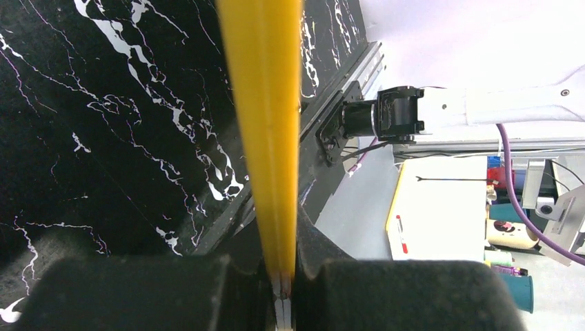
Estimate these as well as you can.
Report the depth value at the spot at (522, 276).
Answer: 210.0 cm
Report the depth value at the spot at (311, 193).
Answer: 45.4 cm
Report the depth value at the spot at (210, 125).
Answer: 29.4 cm
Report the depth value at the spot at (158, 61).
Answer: 24.6 cm
